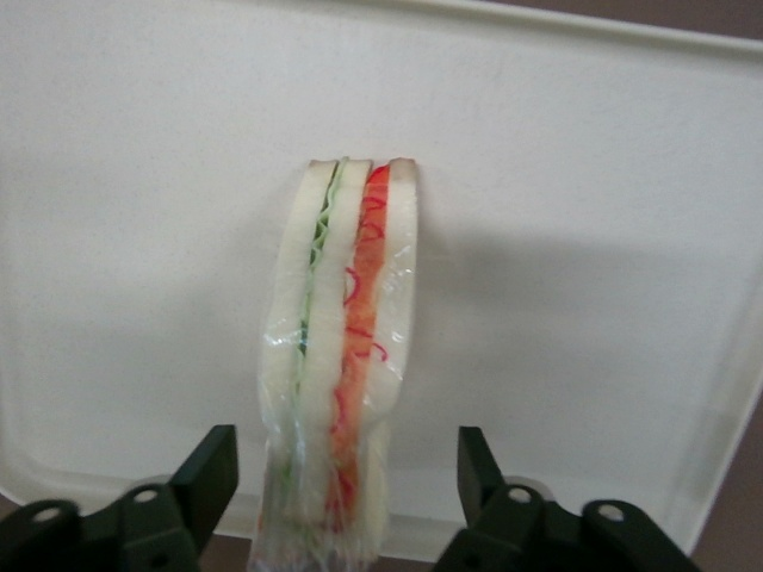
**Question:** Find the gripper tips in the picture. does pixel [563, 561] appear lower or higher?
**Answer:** lower

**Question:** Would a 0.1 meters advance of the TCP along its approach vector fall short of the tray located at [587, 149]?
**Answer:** nope

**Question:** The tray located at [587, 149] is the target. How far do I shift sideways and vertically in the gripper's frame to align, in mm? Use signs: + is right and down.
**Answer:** (+99, -107)

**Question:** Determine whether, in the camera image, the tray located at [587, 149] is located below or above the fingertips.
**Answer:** above

